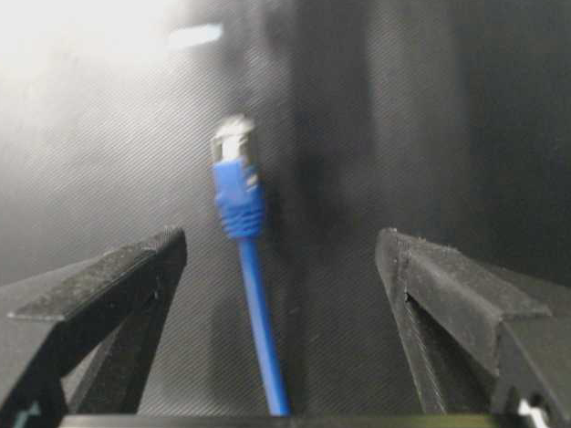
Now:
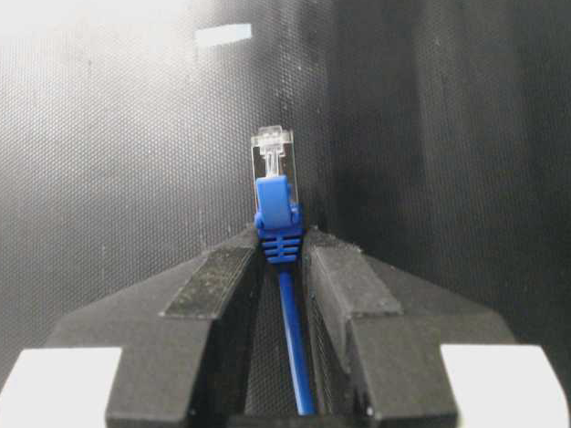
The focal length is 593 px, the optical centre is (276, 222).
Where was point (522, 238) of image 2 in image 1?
[459, 214]
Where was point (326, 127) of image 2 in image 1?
[286, 117]
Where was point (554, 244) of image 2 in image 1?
[487, 219]
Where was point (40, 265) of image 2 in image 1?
[30, 242]
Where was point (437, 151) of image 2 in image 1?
[385, 138]
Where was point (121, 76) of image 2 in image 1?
[104, 72]
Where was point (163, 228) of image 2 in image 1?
[141, 208]
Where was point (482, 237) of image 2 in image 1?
[425, 214]
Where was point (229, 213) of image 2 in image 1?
[199, 194]
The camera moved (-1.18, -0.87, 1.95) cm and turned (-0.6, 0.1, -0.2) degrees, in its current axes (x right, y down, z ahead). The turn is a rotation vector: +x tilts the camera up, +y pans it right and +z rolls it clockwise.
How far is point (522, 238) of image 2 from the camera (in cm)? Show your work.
Same point in image 1: (459, 214)
Lens distortion: small
Corrected for the turn = (459, 214) rotated by (0.6, -0.1, 0.2) degrees = (458, 208)
Disparity in x = 458 - 522 = -64 px
Pixels from centre = 458 - 276 = 182 px
Depth = (focal length * move right - pixels from centre * move ahead) / disparity = (593 * (-1.18) - 182 * 1.95) / (-64) = (-699.74 - 354.9) / (-64) = -1054.64 / (-64) = 16.5 cm
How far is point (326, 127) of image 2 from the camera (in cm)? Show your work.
Same point in image 1: (286, 117)
Lens distortion: small
Corrected for the turn = (286, 117) rotated by (0.6, -0.1, 0.2) degrees = (285, 111)
Disparity in x = 285 - 326 = -41 px
Pixels from centre = 285 - 276 = 9 px
Depth = (focal length * move right - pixels from centre * move ahead) / disparity = (593 * (-1.18) - 9 * 1.95) / (-41) = (-699.74 - 17.55) / (-41) = -717.29 / (-41) = 17.5 cm
